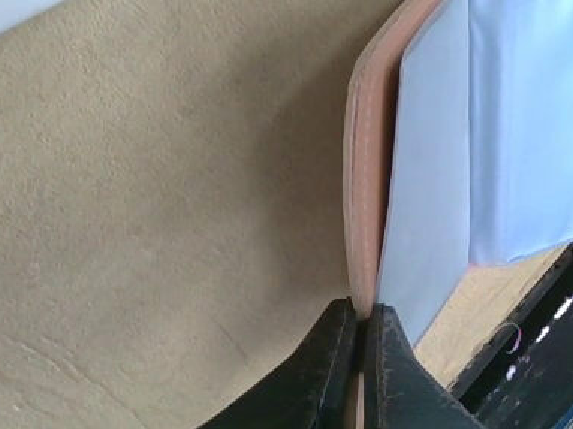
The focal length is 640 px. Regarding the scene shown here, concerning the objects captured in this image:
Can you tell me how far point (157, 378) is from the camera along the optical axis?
183mm

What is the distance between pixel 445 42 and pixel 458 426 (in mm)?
107

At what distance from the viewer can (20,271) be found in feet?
0.506

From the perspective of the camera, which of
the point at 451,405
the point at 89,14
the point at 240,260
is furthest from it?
the point at 240,260

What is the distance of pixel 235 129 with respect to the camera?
0.159m

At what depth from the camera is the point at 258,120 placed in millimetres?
160

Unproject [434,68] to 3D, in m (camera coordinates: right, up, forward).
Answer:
(0.037, 0.036, 0.155)

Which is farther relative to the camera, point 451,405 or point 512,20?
point 512,20

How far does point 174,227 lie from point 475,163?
3.33 inches

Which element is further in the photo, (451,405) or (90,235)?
(90,235)

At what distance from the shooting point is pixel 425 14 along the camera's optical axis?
0.154 meters

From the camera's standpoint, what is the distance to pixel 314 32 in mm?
155

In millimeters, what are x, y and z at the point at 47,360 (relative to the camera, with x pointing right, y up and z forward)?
(-57, -35, 167)

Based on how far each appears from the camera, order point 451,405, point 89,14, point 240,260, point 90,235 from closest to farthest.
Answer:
1. point 451,405
2. point 89,14
3. point 90,235
4. point 240,260

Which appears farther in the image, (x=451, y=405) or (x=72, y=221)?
(x=72, y=221)

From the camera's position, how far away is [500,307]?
235mm

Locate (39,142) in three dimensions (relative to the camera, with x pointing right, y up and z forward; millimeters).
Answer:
(-50, 15, 143)

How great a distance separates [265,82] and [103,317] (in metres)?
0.070

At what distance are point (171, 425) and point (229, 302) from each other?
42 mm

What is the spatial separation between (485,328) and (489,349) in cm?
1.2

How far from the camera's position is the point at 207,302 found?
17.8cm

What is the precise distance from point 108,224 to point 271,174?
0.133ft

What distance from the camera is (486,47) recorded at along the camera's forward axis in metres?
0.164
